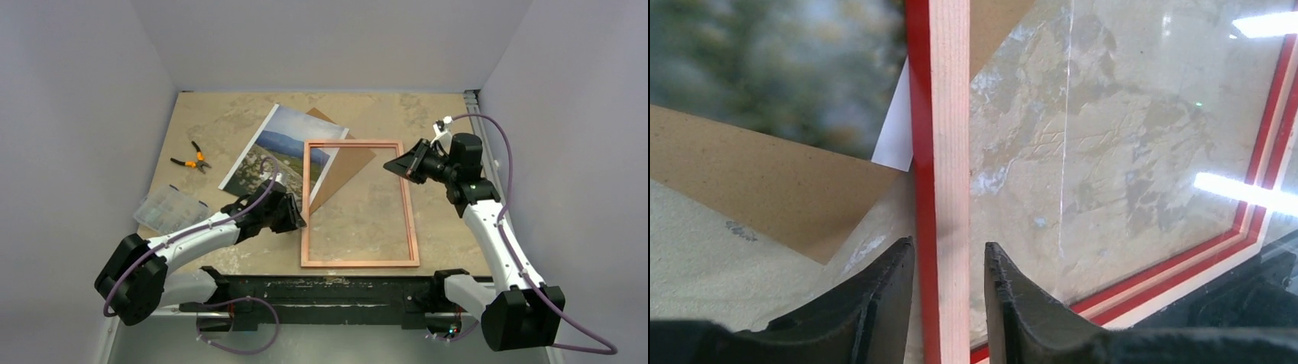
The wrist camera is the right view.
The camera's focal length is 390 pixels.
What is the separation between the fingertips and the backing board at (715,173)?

86 mm

